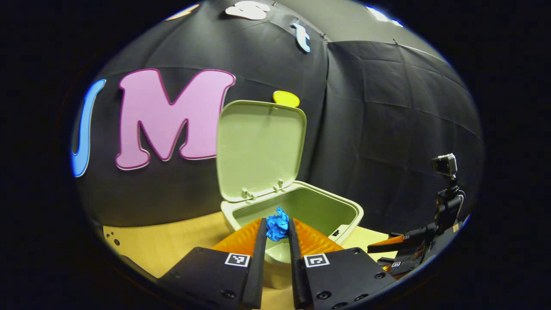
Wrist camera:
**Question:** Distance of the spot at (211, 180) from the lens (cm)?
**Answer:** It's about 42 cm away.

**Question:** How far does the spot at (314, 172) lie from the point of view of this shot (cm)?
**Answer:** Looks like 74 cm.

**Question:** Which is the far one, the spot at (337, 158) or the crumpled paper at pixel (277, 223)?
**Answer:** The spot at (337, 158) is the more distant one.

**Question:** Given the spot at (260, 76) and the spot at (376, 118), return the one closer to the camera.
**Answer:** I'd say the spot at (260, 76).

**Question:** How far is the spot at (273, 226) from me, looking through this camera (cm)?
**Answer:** Somewhere near 13 cm.

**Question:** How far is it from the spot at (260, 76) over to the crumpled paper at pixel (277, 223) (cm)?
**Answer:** My estimate is 48 cm.

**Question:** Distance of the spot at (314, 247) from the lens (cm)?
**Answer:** Looks like 8 cm.

